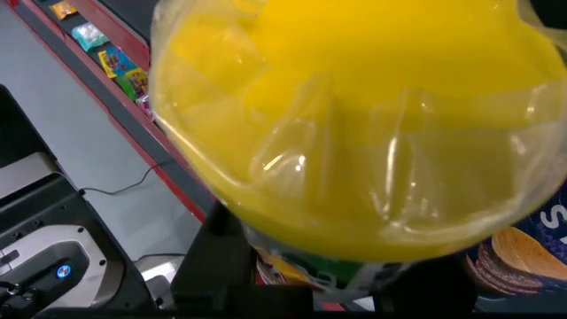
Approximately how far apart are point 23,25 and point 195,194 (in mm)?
1565

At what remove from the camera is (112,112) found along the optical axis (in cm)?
135.9

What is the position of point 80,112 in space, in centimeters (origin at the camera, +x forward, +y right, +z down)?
(143.3, -97.7, -23.4)

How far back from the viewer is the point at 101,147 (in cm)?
134.7

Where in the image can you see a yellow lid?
(355, 115)

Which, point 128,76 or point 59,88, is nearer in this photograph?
point 128,76

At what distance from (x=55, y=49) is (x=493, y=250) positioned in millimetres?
2000

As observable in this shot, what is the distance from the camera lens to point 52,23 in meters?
1.071

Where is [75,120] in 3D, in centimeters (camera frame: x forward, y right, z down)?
(141.7, -98.7, -19.7)

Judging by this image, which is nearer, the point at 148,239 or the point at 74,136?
the point at 148,239

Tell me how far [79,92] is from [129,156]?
1.640 feet

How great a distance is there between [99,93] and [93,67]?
0.507m

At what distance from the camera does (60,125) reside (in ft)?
4.621

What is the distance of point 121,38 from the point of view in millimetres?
432

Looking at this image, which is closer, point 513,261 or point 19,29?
point 513,261

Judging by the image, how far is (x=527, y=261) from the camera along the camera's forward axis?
17.9 cm

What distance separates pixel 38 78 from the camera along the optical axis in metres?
1.531

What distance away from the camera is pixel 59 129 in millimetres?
1397
